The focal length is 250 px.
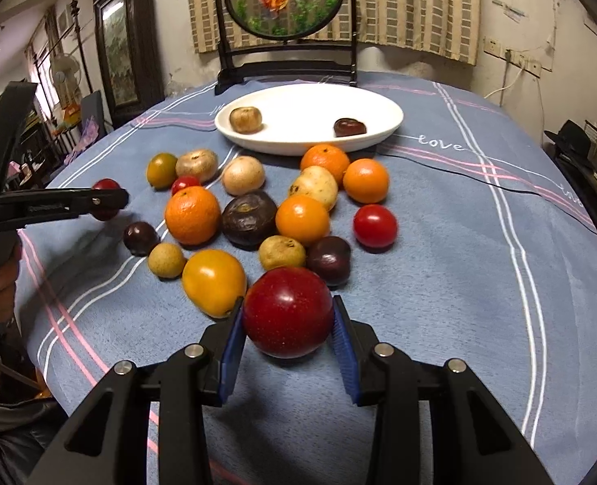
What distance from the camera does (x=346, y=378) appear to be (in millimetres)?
77

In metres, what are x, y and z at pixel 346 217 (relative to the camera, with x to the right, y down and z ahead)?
(0.038, -0.020, 0.196)

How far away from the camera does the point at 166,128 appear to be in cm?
37.1

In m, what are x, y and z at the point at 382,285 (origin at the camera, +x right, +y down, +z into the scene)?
(0.053, 0.027, 0.151)

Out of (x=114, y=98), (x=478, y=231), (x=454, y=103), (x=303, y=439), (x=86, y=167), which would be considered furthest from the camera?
(x=114, y=98)

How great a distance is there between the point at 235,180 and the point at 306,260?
0.352ft

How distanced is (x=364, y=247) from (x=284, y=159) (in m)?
0.14

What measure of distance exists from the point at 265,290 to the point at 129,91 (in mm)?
1890

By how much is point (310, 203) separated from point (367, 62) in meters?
1.16

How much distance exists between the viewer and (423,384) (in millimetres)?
64

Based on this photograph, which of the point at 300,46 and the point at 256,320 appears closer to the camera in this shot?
the point at 256,320

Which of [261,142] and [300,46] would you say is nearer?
[261,142]

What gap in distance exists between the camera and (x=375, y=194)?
0.629 feet

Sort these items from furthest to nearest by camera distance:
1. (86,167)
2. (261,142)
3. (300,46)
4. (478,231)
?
(300,46) > (86,167) > (261,142) > (478,231)

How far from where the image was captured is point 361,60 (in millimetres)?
925

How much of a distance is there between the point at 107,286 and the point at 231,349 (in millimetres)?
148

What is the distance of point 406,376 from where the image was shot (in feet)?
0.21

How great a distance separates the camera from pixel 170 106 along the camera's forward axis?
0.47m

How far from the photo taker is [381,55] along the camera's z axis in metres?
0.87

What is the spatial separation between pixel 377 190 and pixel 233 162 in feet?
0.42

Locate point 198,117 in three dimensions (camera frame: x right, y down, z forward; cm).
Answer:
(-18.3, -23.2, 39.6)

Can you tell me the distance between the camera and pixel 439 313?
0.434 ft

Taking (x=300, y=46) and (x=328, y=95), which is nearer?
(x=328, y=95)
